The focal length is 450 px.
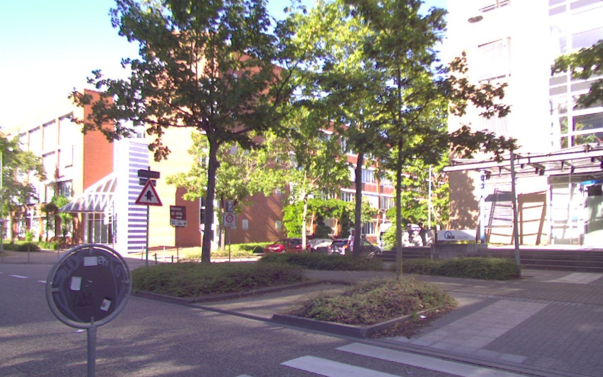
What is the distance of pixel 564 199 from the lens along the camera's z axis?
2013cm

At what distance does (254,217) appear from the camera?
45.9m

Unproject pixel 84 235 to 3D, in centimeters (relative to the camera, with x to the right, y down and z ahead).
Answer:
(-2073, 441, 4374)

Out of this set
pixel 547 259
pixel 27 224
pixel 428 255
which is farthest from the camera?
pixel 27 224

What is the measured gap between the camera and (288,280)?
12.4 metres

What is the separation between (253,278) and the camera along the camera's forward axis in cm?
1140

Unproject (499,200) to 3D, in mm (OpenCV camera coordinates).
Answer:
(10357, 601, 22934)

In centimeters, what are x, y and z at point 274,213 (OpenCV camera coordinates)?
(-281, 267, 4788)

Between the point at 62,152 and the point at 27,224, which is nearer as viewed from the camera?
the point at 62,152

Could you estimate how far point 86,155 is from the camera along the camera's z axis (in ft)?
147

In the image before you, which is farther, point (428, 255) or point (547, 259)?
point (428, 255)

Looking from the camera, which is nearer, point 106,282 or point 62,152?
point 106,282

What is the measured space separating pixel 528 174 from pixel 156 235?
30.9 metres

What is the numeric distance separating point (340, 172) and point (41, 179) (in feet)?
143

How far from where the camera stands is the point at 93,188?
147 feet

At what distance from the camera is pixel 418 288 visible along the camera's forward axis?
27.9ft

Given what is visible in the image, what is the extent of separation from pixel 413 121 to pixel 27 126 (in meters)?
58.8

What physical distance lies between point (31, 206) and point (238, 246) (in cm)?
2677

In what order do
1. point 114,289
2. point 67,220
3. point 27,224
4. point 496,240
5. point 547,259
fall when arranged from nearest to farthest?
point 114,289, point 547,259, point 496,240, point 67,220, point 27,224

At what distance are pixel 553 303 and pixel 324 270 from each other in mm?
8772

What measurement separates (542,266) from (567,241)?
6.13 meters

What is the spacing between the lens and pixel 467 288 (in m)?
10.7

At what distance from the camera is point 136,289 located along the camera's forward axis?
38.5 feet
